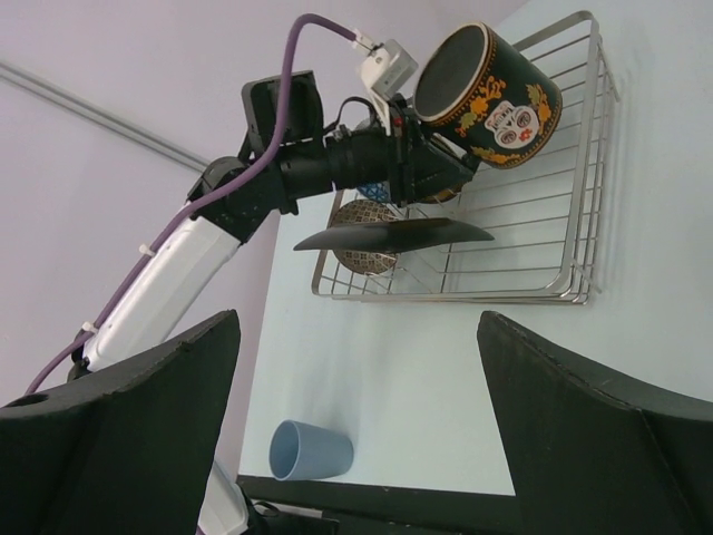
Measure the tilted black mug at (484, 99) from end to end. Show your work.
Actual span ≈ 14.1 cm
Edges: (433, 55), (541, 148)
Span in the image = √((541 - 433)² + (148 - 55)²) = 143 px
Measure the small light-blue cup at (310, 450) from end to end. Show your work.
Actual span ≈ 12.0 cm
Edges: (270, 450), (353, 450)
Span in the image = 353 - 270 = 83 px
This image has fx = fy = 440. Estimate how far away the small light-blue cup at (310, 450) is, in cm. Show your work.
Distance = focal length · actual span / span in the image = 440 · 12.0 / 83 = 63.6 cm
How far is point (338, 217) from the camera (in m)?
0.64
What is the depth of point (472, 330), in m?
0.55
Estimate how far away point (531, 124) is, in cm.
41.2
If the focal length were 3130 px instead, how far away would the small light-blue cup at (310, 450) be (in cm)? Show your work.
Distance = focal length · actual span / span in the image = 3130 · 12.0 / 83 = 452.5 cm
